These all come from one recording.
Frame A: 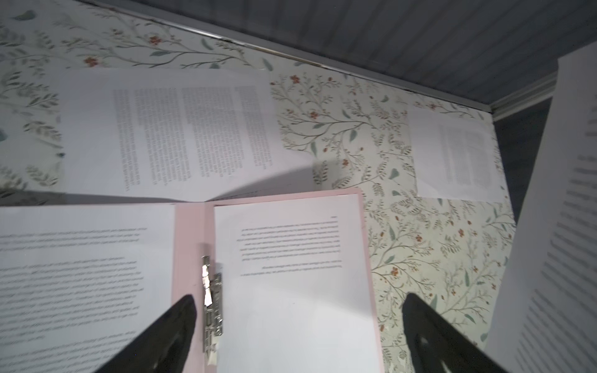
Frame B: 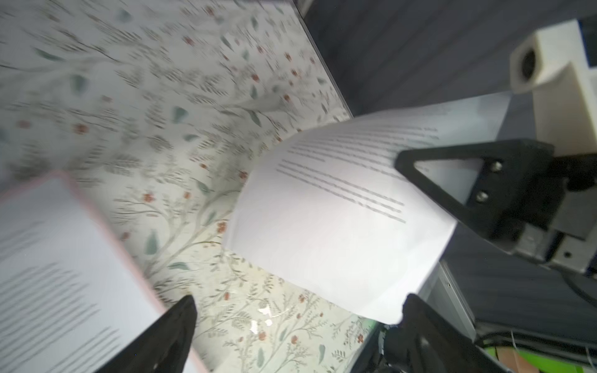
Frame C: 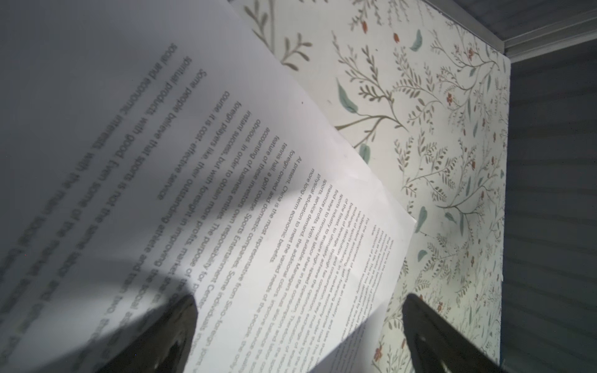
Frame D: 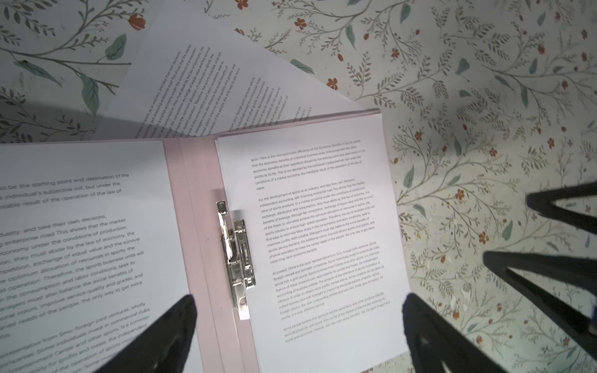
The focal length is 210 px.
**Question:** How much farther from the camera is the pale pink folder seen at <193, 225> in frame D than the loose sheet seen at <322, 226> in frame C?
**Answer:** 90 mm.

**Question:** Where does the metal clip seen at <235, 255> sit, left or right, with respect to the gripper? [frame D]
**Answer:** Left.

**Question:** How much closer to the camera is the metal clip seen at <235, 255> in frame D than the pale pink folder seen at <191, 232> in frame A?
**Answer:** 59 mm.

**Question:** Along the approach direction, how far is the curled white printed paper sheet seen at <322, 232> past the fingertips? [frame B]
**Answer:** Approx. 100 mm.

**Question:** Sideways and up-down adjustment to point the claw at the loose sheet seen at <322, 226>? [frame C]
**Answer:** Right 18 mm / up 0 mm.

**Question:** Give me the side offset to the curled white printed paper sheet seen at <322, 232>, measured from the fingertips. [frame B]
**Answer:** Right 25 mm.

